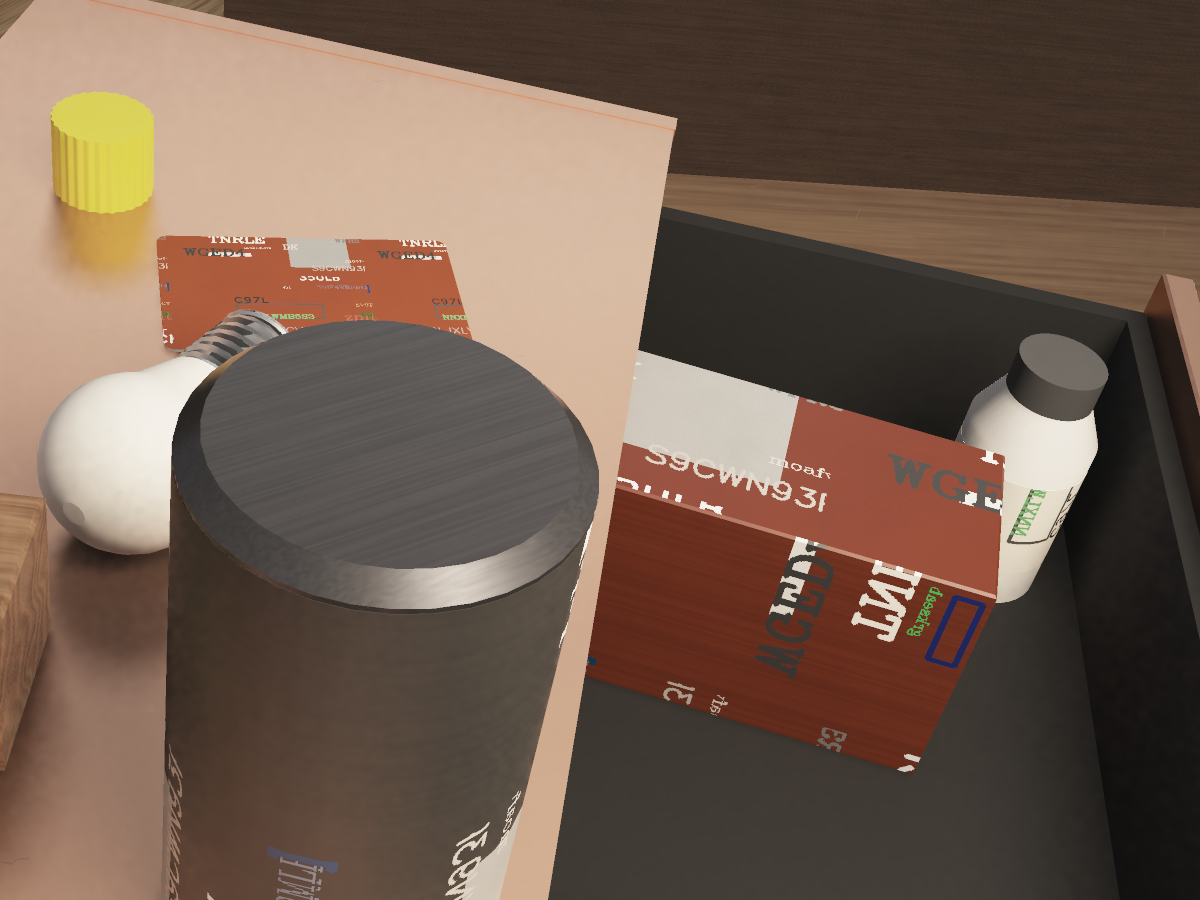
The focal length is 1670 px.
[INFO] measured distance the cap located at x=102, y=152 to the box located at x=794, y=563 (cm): 23.2
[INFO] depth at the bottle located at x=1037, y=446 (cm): 54.6
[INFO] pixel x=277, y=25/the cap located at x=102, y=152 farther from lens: pixel x=277, y=25
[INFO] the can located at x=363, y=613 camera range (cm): 23.5
